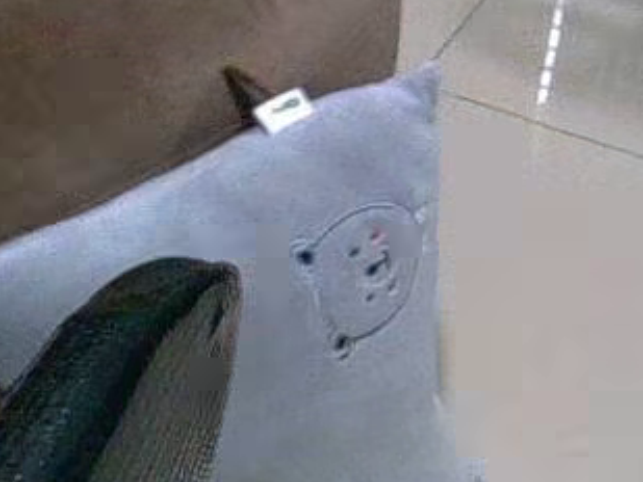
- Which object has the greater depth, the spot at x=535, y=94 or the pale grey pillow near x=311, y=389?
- The spot at x=535, y=94.
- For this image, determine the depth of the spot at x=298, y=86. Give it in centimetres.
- Approx. 52.1 cm.
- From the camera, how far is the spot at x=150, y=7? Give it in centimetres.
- Approx. 49.3 cm.
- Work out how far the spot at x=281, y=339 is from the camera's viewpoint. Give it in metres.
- Approx. 0.409 m.
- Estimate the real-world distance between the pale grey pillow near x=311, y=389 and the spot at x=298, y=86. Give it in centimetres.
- Approx. 19.0 cm.
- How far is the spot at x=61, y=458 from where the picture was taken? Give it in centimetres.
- Approx. 6.5 cm.
